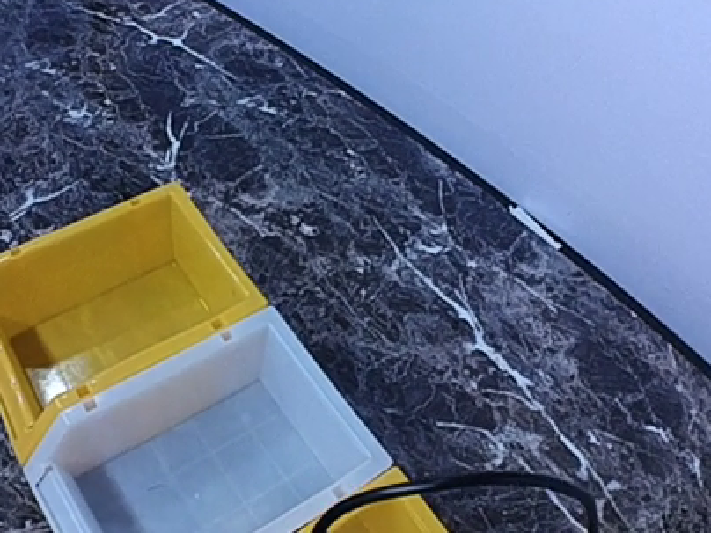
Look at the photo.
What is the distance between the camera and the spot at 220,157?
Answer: 0.537 m
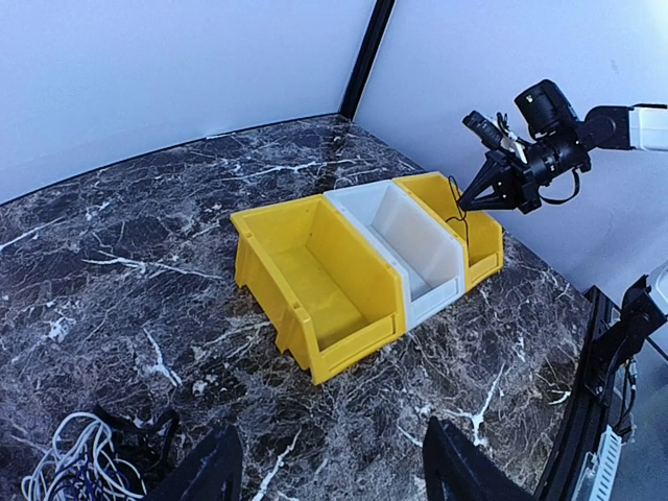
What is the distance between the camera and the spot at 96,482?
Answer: 0.199 m
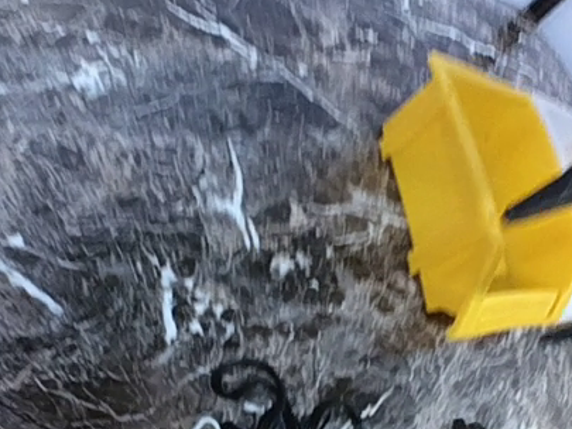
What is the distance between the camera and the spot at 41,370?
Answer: 0.192 m
